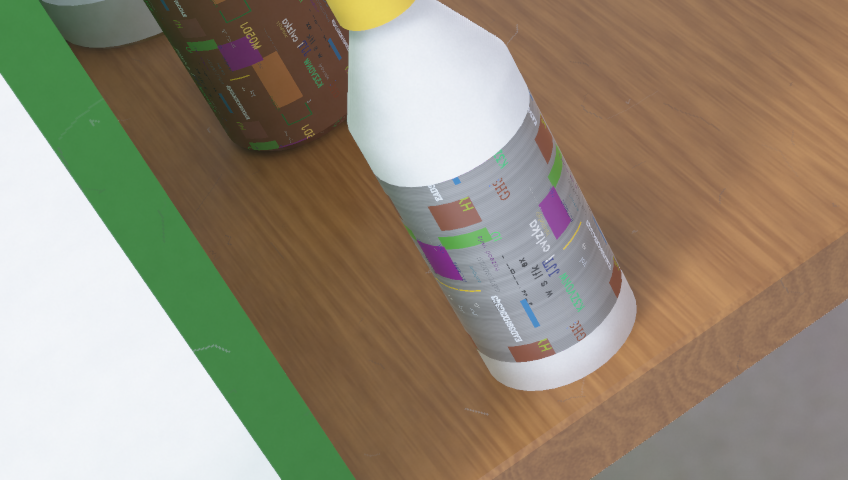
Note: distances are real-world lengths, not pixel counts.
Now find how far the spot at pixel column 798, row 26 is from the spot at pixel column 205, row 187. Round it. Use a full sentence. The spot at pixel column 205, row 187 and the spot at pixel column 798, row 26 are 27 centimeters apart.
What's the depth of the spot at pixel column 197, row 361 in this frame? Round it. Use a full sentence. Seen from the camera, the spot at pixel column 197, row 361 lies at a depth of 194 centimeters.
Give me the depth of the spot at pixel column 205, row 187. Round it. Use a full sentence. Looking through the camera, the spot at pixel column 205, row 187 is about 98 centimeters away.
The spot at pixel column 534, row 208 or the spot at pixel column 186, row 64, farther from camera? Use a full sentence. Of the spot at pixel column 534, row 208 and the spot at pixel column 186, row 64, the more distant from the viewpoint is the spot at pixel column 186, row 64.
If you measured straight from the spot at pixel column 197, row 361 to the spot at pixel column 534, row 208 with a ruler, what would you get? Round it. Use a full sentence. A string stretched from the spot at pixel column 197, row 361 to the spot at pixel column 534, row 208 would measure 122 centimeters.
